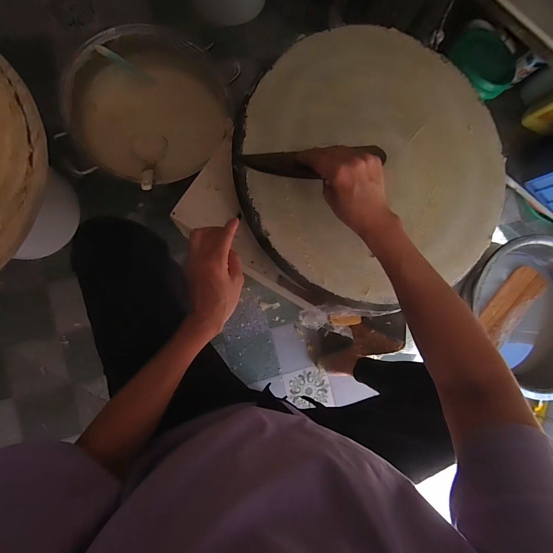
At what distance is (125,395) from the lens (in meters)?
0.344

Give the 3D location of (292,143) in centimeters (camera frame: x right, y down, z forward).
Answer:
(2.6, -21.0, 46.6)

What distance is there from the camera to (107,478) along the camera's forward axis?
10.80 inches

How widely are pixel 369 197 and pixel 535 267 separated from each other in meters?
0.637

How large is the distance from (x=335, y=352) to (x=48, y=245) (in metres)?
0.876

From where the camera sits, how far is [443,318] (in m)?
0.330

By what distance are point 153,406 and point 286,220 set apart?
321mm

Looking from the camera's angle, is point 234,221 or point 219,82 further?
point 219,82

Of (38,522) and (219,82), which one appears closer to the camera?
(38,522)

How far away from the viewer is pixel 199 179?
0.640 meters

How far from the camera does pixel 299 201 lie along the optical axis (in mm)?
475

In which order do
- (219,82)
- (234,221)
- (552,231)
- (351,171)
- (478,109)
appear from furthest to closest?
(552,231) → (219,82) → (478,109) → (234,221) → (351,171)

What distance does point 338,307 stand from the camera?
25.36 inches

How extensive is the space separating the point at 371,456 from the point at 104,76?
0.947 m

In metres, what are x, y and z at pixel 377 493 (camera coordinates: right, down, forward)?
(0.080, 0.173, 0.235)

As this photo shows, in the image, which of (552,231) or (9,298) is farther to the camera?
(552,231)

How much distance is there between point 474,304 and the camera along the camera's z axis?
1.987 ft

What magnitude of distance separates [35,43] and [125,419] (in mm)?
999

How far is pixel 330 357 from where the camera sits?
3.165ft

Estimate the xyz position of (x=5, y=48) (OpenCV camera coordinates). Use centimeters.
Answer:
(-62.1, -52.2, 67.7)

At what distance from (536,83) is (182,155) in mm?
1061

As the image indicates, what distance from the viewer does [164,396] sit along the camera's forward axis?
370mm

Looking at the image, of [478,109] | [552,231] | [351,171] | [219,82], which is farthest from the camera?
[552,231]
